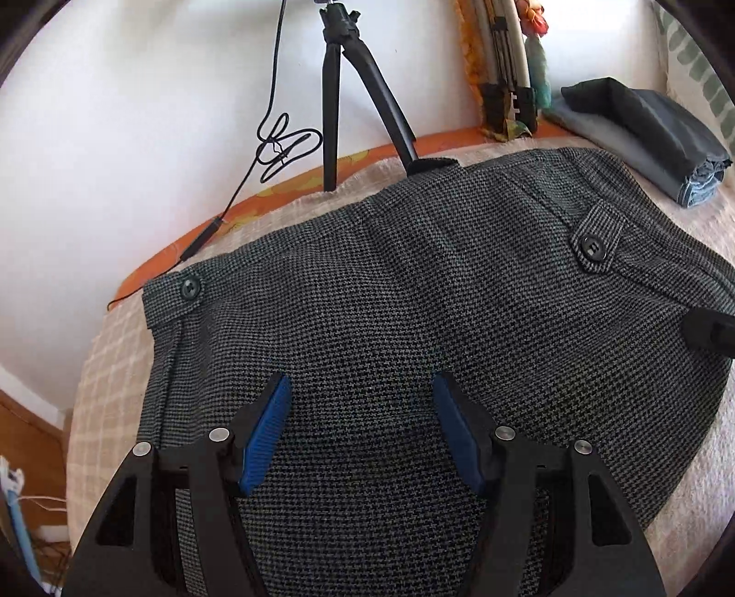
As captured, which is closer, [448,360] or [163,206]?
[448,360]

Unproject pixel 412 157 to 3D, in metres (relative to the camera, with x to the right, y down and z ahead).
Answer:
(0.043, -0.128, 0.219)

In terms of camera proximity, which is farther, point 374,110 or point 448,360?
point 374,110

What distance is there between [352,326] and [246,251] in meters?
0.100

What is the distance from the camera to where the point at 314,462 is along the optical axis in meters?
0.104

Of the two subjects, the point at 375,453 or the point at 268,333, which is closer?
the point at 375,453

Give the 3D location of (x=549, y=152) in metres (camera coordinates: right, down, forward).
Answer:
(0.146, -0.119, 0.162)

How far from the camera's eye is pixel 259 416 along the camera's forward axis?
3.32 inches

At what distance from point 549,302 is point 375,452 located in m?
0.105

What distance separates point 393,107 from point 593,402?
24.9 centimetres

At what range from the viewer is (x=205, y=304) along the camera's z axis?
0.175 m

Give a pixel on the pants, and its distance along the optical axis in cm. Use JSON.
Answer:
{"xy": [414, 322], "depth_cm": 13.4}

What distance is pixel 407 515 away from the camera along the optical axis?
0.267 ft

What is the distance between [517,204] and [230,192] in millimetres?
348

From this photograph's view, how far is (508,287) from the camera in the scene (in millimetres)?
127

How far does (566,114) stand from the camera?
0.870ft

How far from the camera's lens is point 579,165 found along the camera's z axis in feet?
0.500

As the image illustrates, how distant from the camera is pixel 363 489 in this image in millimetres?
93
